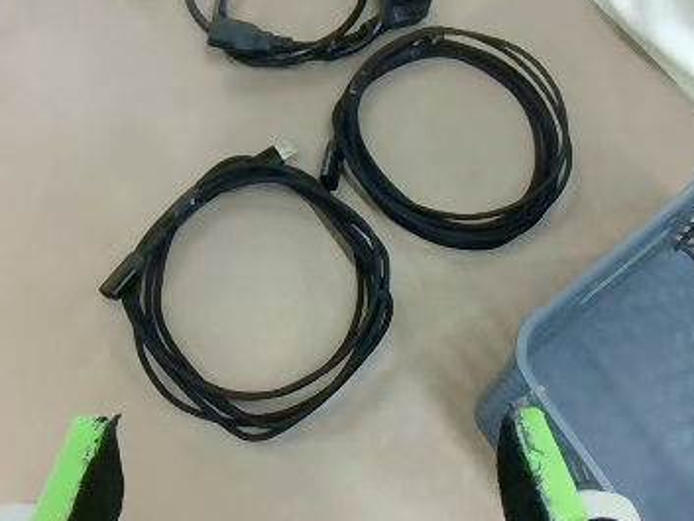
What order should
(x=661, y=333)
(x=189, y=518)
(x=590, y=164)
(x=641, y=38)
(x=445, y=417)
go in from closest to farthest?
1. (x=189, y=518)
2. (x=445, y=417)
3. (x=661, y=333)
4. (x=590, y=164)
5. (x=641, y=38)

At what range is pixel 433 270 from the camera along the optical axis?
0.46m

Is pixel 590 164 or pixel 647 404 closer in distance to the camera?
pixel 647 404

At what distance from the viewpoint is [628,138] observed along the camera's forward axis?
0.51 meters

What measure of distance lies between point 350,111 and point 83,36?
0.22 meters

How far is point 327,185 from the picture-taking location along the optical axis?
1.533 ft

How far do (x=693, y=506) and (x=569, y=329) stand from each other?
0.14m

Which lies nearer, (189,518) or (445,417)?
(189,518)

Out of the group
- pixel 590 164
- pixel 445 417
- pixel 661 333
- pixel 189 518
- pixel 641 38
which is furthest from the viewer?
pixel 641 38

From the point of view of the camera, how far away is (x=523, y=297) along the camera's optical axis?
45.3 cm

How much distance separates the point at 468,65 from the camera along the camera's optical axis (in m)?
0.52

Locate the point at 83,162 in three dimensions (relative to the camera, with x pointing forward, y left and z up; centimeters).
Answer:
(46.9, 18.3, 6.8)

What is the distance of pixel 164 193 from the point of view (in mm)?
464

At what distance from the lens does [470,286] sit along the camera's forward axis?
45.4cm

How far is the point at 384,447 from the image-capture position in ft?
1.35

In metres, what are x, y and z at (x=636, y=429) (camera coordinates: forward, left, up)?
(0.421, -0.185, -0.108)

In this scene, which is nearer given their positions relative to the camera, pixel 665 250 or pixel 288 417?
pixel 288 417

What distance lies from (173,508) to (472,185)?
28.5 cm

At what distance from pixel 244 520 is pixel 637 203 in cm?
34.3

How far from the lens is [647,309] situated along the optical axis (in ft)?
1.49

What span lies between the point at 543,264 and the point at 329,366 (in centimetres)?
16.0

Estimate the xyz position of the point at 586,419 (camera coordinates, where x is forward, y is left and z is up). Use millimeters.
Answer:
(423, -150, -100)

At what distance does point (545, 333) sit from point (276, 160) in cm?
20.9
